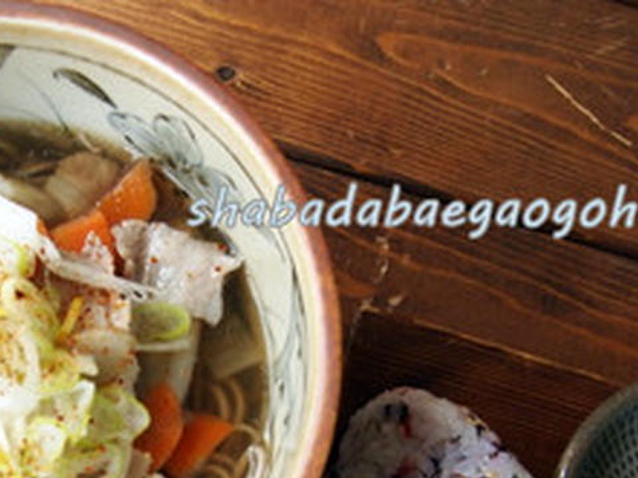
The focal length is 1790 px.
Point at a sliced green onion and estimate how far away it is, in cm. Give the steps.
Pixel: (160, 322)
Opposite edges: (132, 320), (189, 323)
Apparent size = sqrt((189 - 132)^2 + (323 - 320)^2) = 57 px
True size ≈ 1.8 cm
Distance = focal length * true size / apparent size = 1790 * 1.8 / 57 = 56.5 cm
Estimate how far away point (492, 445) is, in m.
0.570
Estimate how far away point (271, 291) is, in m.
0.535
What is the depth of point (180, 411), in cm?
56.1
